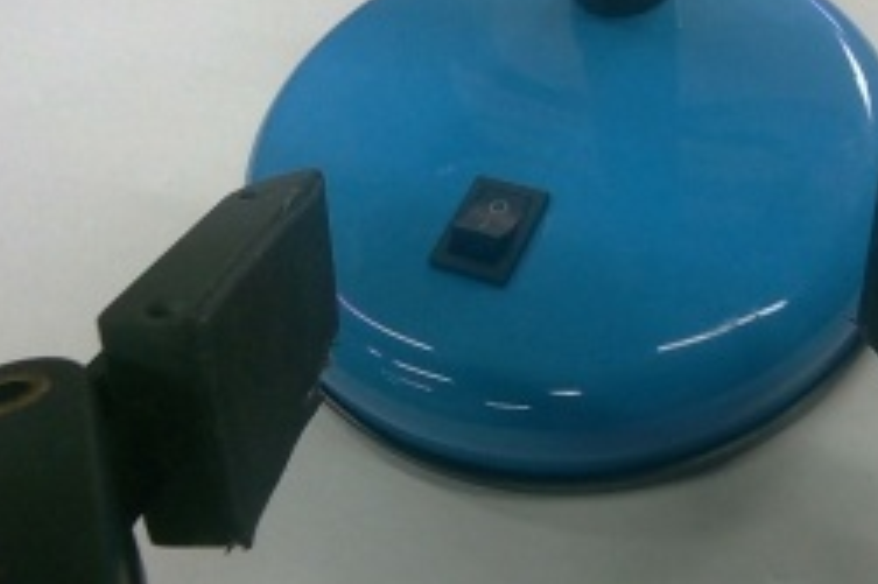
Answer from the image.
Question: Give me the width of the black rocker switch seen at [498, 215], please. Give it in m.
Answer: roughly 0.014 m

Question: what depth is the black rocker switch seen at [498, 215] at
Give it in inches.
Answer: Approximately 5.5 in.

